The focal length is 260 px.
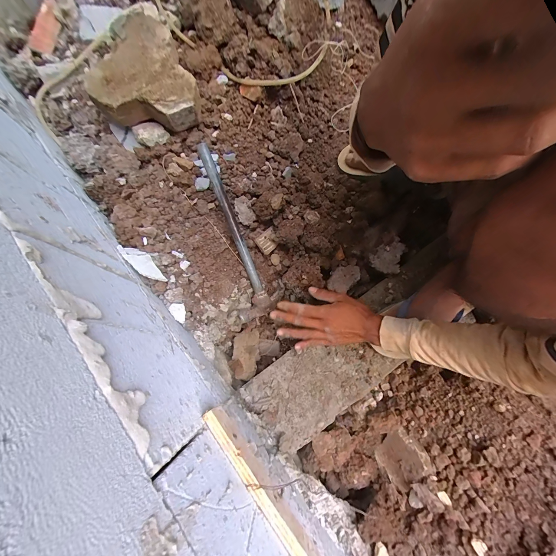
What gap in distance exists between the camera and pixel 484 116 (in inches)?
4.57

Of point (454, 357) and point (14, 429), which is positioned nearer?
point (14, 429)

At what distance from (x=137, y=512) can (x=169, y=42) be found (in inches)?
27.07

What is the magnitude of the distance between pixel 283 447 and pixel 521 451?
1.243 ft

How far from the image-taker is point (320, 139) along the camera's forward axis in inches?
25.45

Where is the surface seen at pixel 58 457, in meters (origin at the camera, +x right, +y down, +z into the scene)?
(-0.103, 0.085, 0.121)

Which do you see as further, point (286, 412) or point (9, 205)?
point (286, 412)

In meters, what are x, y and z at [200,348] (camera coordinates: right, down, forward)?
(-0.142, 0.131, 0.474)

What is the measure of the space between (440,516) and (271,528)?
33.0 centimetres

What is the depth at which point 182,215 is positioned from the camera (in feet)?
1.619

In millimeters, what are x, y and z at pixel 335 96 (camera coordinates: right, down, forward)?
(153, -476, 677)

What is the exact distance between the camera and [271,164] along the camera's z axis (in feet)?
1.868

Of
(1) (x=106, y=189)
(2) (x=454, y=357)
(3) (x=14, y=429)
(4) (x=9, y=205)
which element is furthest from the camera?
(1) (x=106, y=189)

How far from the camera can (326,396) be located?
484 mm

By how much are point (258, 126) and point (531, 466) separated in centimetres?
78.4

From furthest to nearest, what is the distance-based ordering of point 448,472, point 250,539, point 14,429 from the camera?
point 448,472 → point 250,539 → point 14,429

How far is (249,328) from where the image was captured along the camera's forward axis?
57.3 centimetres

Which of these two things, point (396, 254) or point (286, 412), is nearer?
point (286, 412)

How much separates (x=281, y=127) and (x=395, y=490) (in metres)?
0.761

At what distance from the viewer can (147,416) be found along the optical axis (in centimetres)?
20.1

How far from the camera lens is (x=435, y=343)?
379mm

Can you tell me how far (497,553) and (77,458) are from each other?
567mm

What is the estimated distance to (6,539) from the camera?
0.087 m
